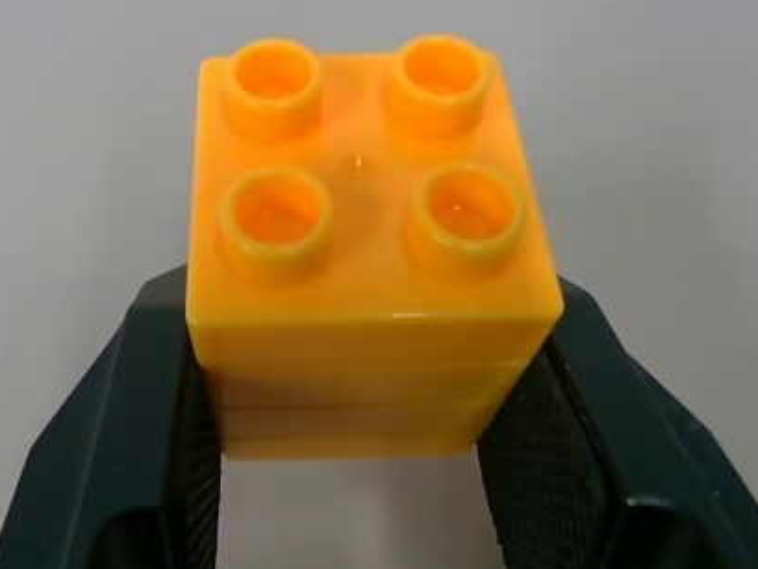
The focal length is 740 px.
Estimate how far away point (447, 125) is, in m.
0.071
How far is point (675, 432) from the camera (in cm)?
6.1
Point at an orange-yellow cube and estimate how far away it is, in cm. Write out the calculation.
Pixel: (371, 265)
Endpoints: (191, 243), (547, 241)
Apparent size = sqrt((547 - 191)^2 + (243 - 241)^2) = 356 px
Real size ≈ 3.3 cm
Distance from the camera = focal length * real size / apparent size = 740 * 3.3 / 356 = 6.9 cm
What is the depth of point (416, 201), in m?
0.065
